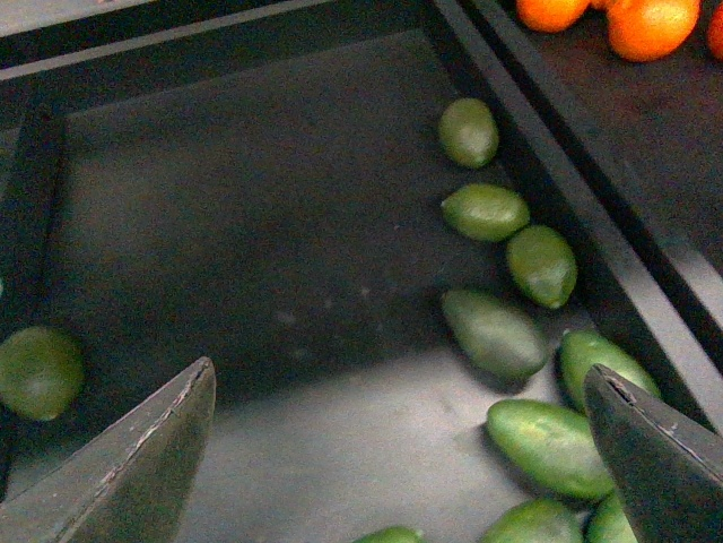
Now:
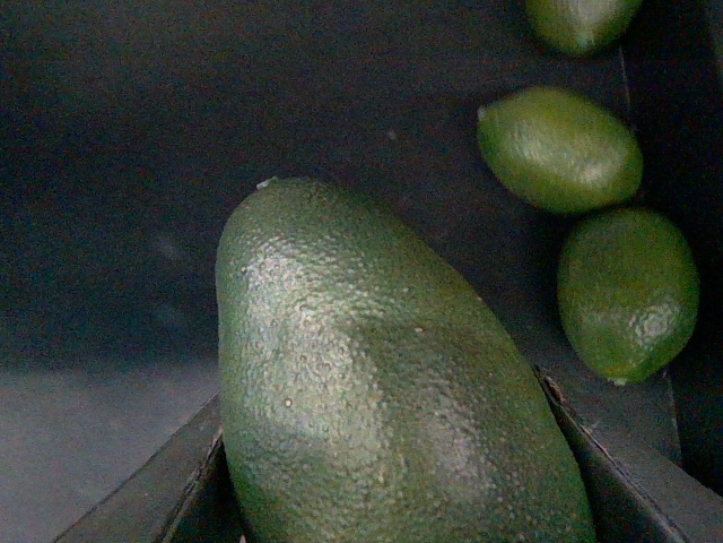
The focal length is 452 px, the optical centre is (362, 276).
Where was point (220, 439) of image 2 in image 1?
on the gripper
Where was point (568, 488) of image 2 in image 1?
on the gripper
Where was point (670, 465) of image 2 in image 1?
on the gripper
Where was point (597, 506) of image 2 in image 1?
on the gripper
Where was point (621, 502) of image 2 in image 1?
on the gripper
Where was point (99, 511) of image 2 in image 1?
on the gripper
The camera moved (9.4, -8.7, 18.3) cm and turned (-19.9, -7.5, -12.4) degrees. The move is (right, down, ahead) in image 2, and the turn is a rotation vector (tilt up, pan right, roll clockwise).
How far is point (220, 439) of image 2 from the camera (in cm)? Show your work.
Same point in image 1: it moves with the camera, so can't triangulate
Depth ≈ 7.1 cm
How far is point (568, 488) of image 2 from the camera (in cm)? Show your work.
Same point in image 1: it moves with the camera, so can't triangulate
Depth ≈ 6.6 cm
